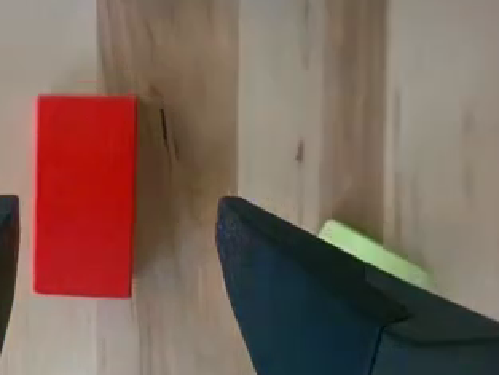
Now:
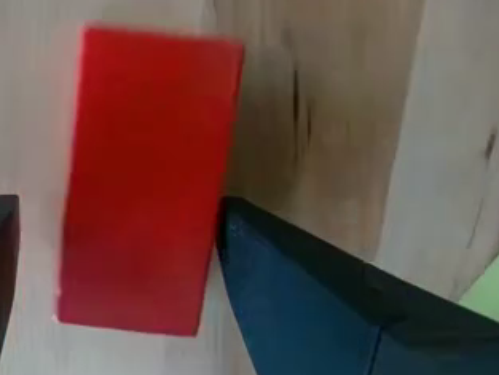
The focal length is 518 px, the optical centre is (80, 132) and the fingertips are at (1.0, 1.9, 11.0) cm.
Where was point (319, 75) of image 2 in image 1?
[178, 114]
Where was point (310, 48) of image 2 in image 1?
[169, 96]
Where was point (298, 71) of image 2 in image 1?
[164, 111]
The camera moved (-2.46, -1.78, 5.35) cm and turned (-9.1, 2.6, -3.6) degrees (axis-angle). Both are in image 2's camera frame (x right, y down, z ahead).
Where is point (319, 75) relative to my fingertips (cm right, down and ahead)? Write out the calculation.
Match in image 1: (178, 114)
Lens distortion: small
Without the rotation = (178, 114) rotated by (9.1, -2.6, 3.6) degrees = (159, 37)
Disparity in x = 159 - 319 = -160 px
Pixels from centre = 159 - 80 = 79 px
Depth = (focal length · move right - pixels from centre · move ahead) / disparity = (518 · (-2.46) - 79 · 5.35) / (-160) = (-1274.28 - 422.65) / (-160) = -1696.93 / (-160) = 10.6 cm
Right of the camera = (x - centre x) · depth / focal length = (319 - 80) · 10.6 / 518 = 4.9 cm
Down from the camera = (y - centre y) · depth / focal length = (75 - 132) · 10.6 / 518 = -1.2 cm
From the fingertips = (right, down, depth) - fingertips = (4.9, -1.2, 10.6) - (1.0, 1.9, 11.0) = (3.9, -3.1, -0.4) cm
Would closing now pinch that exact spot? no
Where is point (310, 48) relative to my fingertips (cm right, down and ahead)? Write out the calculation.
Match in image 1: (169, 96)
Lens distortion: small
Without the rotation = (169, 96) rotated by (9.1, -2.6, 3.6) degrees = (151, 17)
Disparity in x = 151 - 310 = -159 px
Pixels from centre = 151 - 80 = 71 px
Depth = (focal length · move right - pixels from centre · move ahead) / disparity = (518 · (-2.46) - 71 · 5.35) / (-159) = (-1274.28 - 379.85) / (-159) = -1654.13 / (-159) = 10.4 cm
Right of the camera = (x - centre x) · depth / focal length = (310 - 80) · 10.4 / 518 = 4.6 cm
Down from the camera = (y - centre y) · depth / focal length = (48 - 132) · 10.4 / 518 = -1.7 cm
From the fingertips = (right, down, depth) - fingertips = (4.6, -1.7, 10.4) - (1.0, 1.9, 11.0) = (3.6, -3.6, -0.6) cm
Would closing now pinch that exact spot? no
